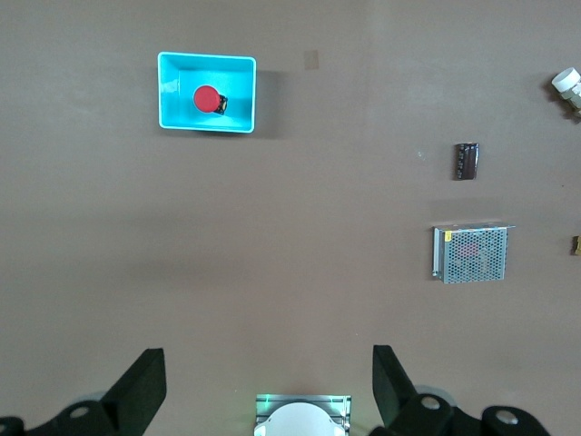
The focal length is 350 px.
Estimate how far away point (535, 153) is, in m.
0.615
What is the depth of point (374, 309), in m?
0.676
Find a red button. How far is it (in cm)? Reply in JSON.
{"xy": [207, 96], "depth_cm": 51.2}
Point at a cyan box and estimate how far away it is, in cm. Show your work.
Location: (242, 91)
Opposite edges: (158, 90), (255, 95)
Span in the image = √((255 - 158)² + (95 - 90)²) = 97 px
Actual span ≈ 15.3 cm
Depth = focal length · actual span / span in the image = 350 · 15.3 / 97 = 55.2 cm
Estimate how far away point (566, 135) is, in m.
0.609
